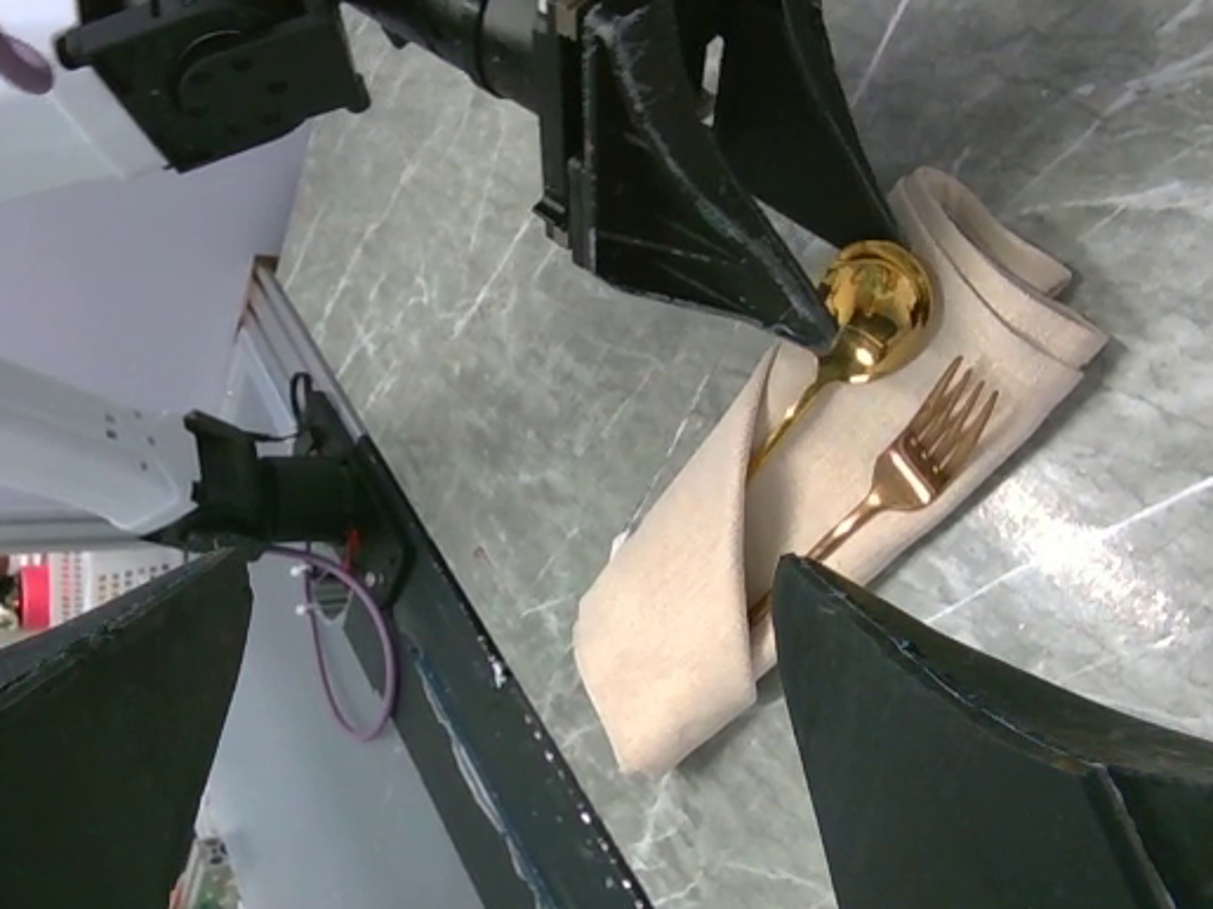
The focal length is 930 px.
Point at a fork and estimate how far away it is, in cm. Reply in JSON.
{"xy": [931, 453], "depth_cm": 29.7}
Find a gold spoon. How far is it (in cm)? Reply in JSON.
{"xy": [879, 290], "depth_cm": 29.4}
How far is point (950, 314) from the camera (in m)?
0.282
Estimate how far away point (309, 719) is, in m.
0.745
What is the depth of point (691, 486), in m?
0.372
